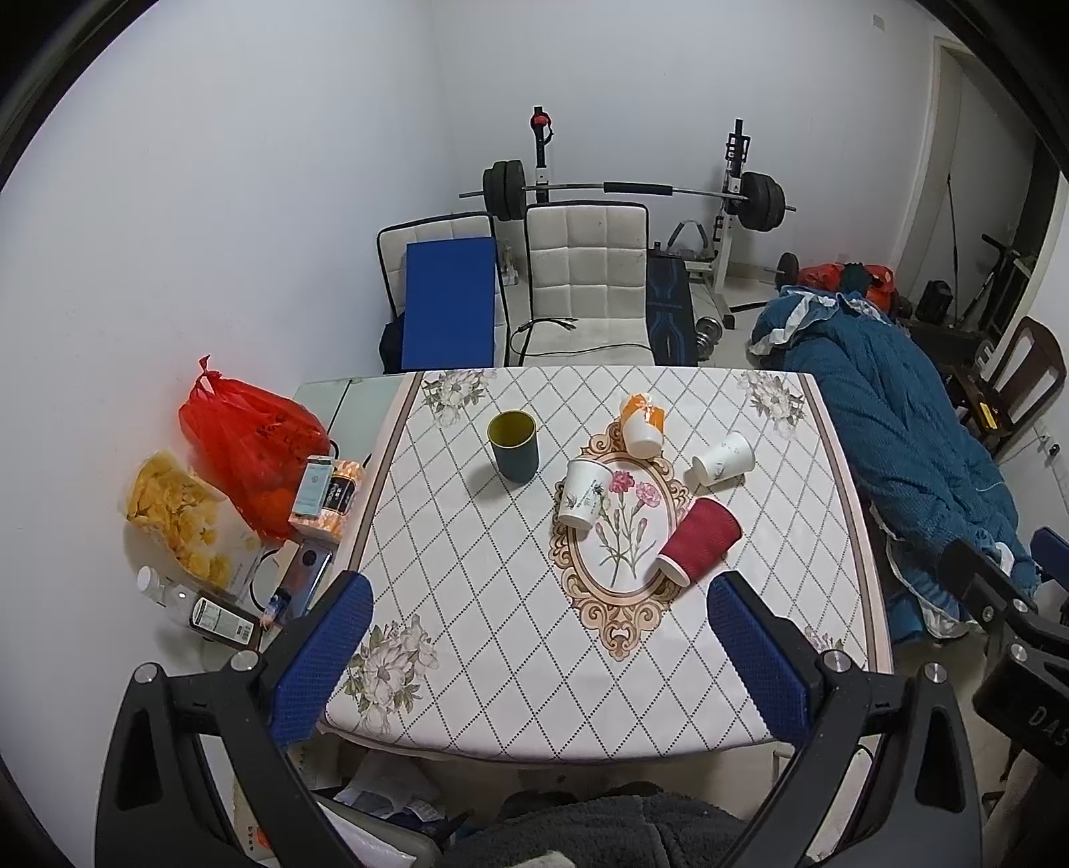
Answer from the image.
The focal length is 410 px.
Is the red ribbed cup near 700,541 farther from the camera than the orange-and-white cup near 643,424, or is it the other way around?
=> It would be the orange-and-white cup.
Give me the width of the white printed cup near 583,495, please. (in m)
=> Best guess: 0.059 m.
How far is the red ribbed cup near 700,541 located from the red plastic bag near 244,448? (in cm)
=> I get 71.6 cm.
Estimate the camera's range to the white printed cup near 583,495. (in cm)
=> 57.7 cm or so.
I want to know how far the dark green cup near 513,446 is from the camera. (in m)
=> It's about 0.640 m away.
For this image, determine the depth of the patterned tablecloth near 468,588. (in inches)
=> The depth is 22.4 in.
